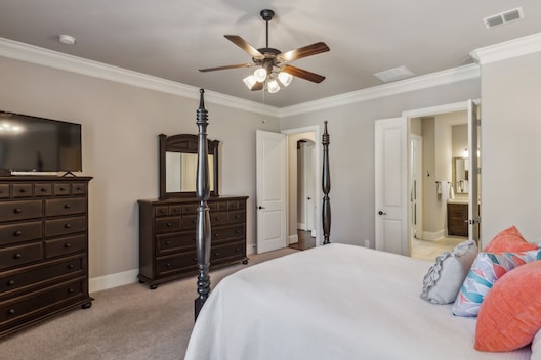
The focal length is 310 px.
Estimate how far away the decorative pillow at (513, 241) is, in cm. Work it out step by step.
Opposite edges: (483, 248), (538, 246)
True span ≈ 32.6 cm
Span in the image = √((538 - 483)² + (248 - 246)²) = 55 px
Distance from the camera = focal length · true span / span in the image = 310 · 32.6 / 55 = 183.7 cm
